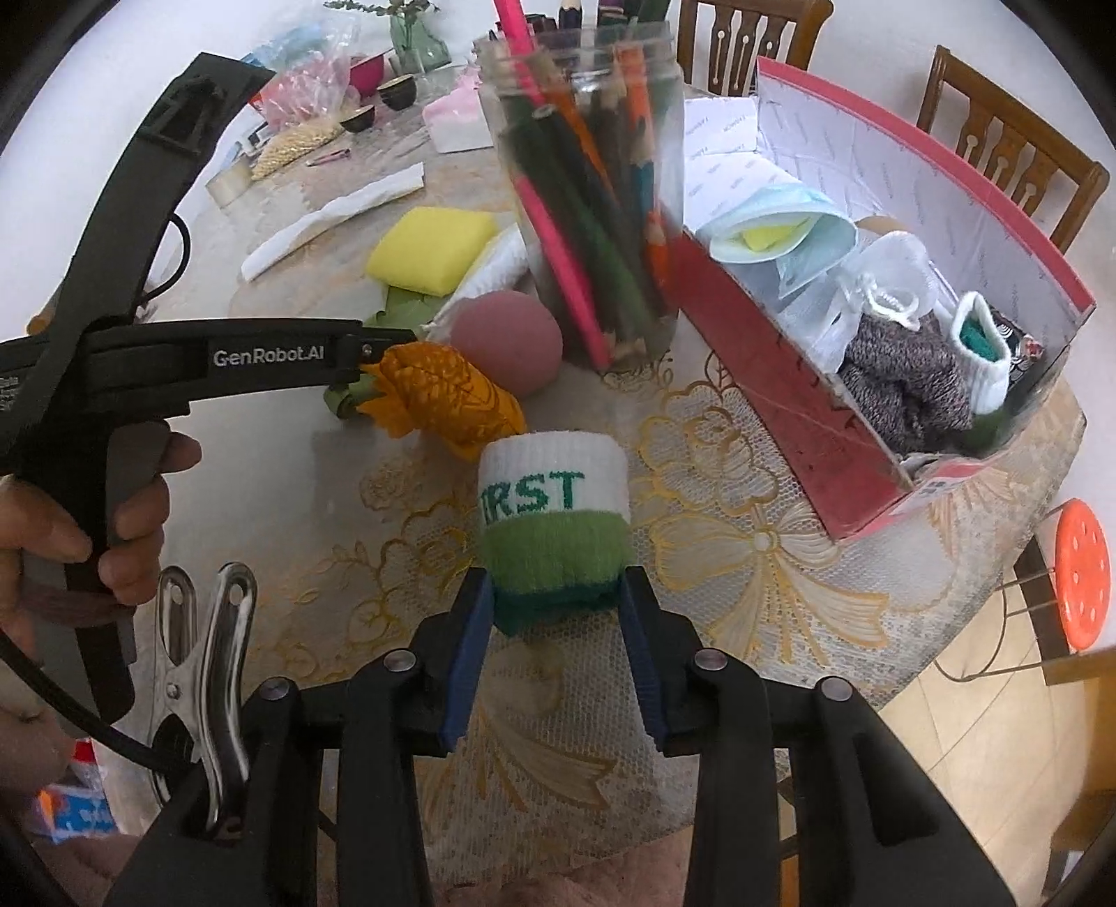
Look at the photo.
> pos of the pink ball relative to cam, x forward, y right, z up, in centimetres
(14.1, -1.8, 4.7)
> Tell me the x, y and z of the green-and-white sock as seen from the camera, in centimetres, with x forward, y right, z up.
(11.7, -0.1, -2.1)
